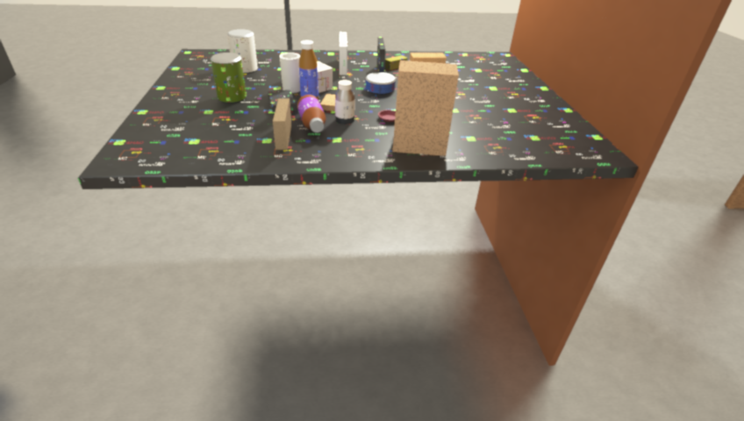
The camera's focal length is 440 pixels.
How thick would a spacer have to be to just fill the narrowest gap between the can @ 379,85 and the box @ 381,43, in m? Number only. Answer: 0.030
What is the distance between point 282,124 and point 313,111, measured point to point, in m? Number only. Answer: 0.107
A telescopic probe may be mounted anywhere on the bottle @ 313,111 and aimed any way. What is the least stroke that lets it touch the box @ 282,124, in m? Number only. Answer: 0.023
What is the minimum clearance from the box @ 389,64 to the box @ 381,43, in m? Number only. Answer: 0.009
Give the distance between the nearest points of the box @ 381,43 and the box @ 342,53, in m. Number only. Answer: 0.095
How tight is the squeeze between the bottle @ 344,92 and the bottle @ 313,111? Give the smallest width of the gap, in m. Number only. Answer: 0.032
